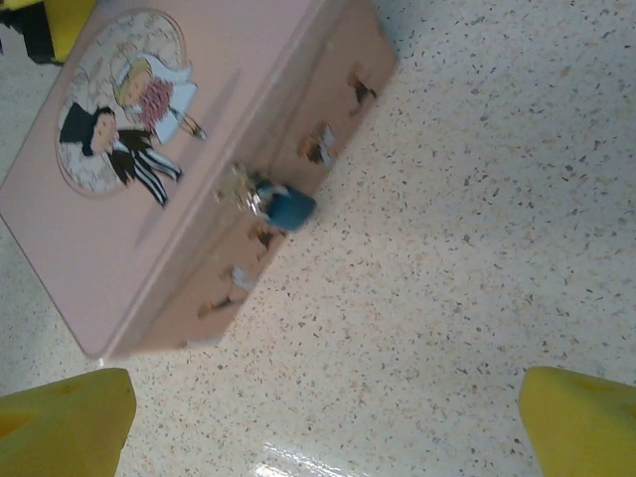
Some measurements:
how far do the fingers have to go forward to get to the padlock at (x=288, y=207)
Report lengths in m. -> 0.132 m
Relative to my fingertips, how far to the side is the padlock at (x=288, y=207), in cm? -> left: 1.9 cm
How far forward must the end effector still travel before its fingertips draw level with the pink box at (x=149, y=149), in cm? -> 13.5 cm
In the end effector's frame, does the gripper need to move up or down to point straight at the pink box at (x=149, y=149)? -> up
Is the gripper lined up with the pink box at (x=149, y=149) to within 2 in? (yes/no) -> no
